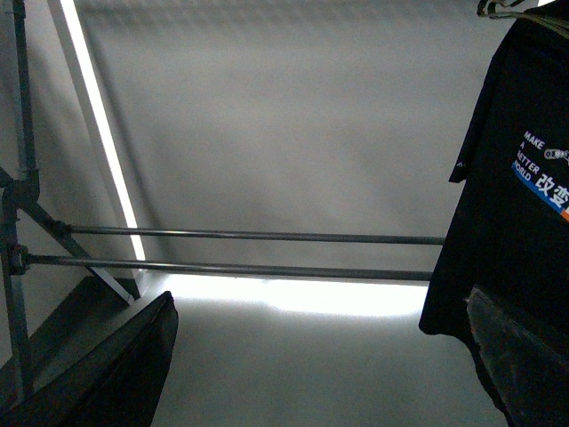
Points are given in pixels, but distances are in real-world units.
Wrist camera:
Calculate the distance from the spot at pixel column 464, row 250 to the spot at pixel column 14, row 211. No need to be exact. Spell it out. one hundred twenty-one centimetres
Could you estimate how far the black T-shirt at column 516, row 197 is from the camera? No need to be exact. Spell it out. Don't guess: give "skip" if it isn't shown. sixty-eight centimetres
